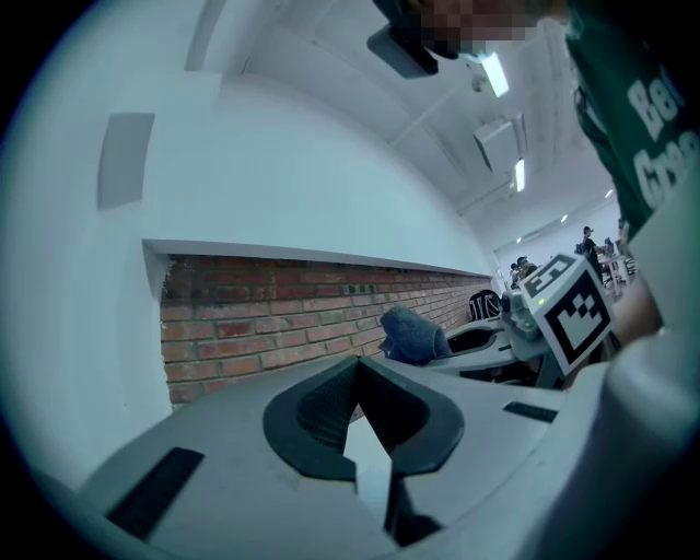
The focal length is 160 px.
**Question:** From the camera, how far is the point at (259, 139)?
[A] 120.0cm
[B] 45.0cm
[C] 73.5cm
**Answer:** B

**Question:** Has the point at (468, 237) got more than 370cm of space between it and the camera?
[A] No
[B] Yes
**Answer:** A

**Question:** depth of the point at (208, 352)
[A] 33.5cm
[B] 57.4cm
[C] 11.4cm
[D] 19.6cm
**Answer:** A

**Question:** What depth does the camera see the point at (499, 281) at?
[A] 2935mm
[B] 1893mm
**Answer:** A

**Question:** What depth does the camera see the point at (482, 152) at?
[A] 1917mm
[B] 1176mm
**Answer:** A

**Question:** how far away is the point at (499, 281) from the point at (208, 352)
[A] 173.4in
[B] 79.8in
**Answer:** A

